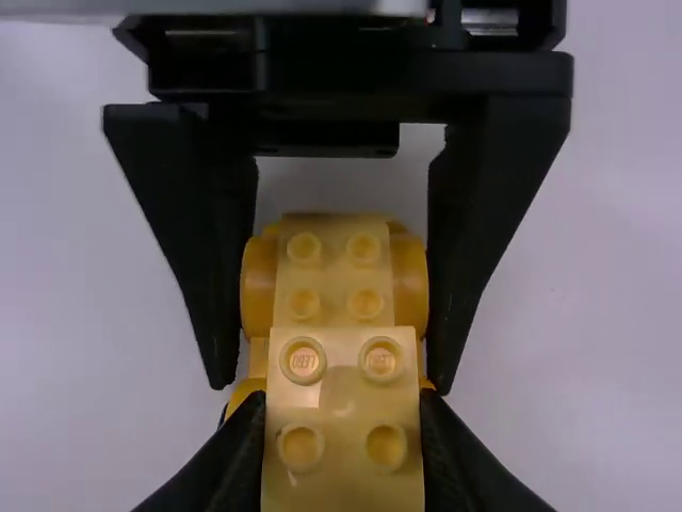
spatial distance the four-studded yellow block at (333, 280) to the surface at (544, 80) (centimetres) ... 6.2
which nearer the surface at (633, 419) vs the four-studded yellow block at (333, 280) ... four-studded yellow block at (333, 280)
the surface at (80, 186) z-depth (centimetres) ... 16.9
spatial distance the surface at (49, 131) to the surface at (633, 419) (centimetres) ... 25.4
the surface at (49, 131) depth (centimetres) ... 18.0
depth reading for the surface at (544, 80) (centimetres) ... 8.4
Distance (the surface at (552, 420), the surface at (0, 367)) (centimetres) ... 18.4
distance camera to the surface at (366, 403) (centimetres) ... 8.5
